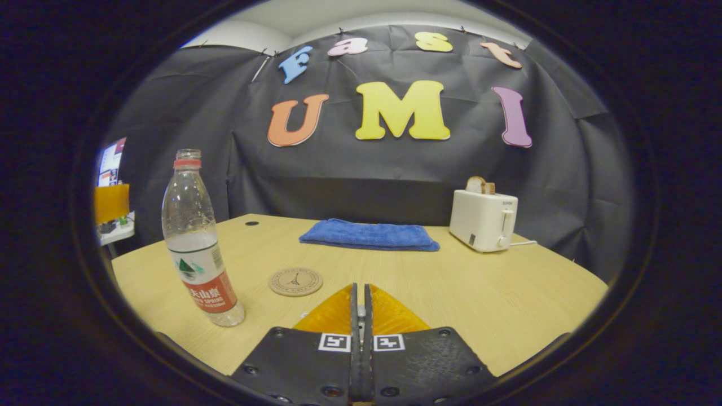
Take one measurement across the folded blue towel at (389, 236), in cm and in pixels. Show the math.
Actual size ~ 35.6 cm
Endpoints: (308, 231), (434, 240)
Size in the image = sqrt((434 - 308)**2 + (240 - 231)**2) = 126 px
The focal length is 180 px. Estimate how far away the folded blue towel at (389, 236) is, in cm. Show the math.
Depth = focal length * actual size / size in the image = 180 * 35.6 / 126 = 50.9 cm
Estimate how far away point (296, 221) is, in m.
0.691
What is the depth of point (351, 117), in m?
0.671
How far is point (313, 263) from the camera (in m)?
0.359
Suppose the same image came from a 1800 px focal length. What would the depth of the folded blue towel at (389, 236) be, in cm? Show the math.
Depth = focal length * actual size / size in the image = 1800 * 35.6 / 126 = 508.6 cm
